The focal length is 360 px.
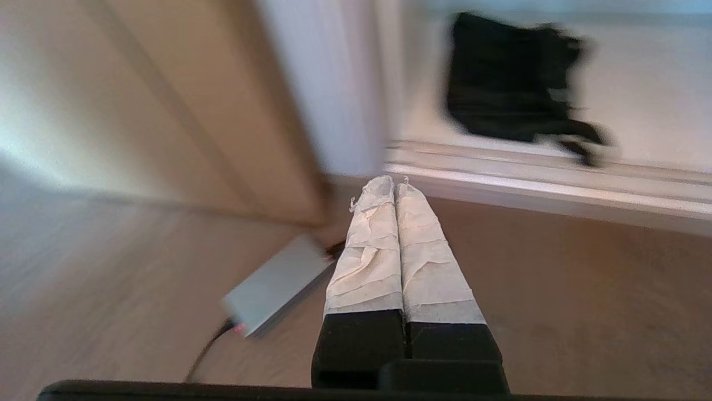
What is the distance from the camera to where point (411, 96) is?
907mm

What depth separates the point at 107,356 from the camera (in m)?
0.788

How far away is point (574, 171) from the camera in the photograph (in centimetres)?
76.1

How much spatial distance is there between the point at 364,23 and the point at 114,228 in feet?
2.798

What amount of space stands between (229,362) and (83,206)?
0.652 metres

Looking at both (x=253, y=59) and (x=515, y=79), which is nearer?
(x=253, y=59)

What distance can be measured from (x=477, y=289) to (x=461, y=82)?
0.447m

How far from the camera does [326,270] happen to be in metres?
0.761

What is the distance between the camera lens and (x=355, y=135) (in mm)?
704

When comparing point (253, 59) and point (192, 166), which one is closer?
point (253, 59)

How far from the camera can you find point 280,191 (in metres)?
0.727

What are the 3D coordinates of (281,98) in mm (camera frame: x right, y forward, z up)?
(-112, 540, 158)

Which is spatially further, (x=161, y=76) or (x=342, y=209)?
(x=342, y=209)

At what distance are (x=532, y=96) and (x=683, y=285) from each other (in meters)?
0.466

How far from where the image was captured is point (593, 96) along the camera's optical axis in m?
0.841

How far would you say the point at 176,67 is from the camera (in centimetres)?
47.5

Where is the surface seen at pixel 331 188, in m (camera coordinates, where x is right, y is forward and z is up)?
(-0.060, 0.889, 0.041)
